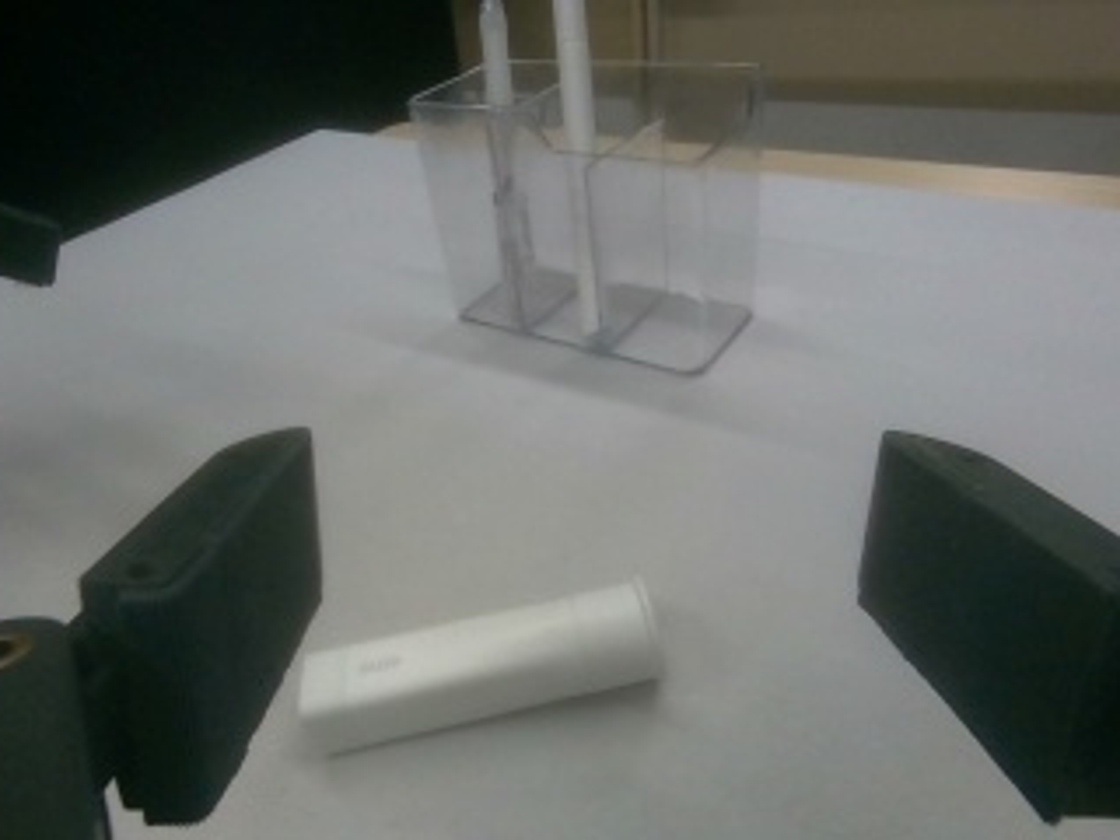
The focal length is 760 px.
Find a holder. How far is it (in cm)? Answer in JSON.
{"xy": [603, 211], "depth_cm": 27.7}
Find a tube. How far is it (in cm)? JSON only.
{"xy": [481, 666], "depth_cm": 18.2}
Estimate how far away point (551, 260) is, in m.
0.31
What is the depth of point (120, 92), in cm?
107.8
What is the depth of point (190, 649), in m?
0.06
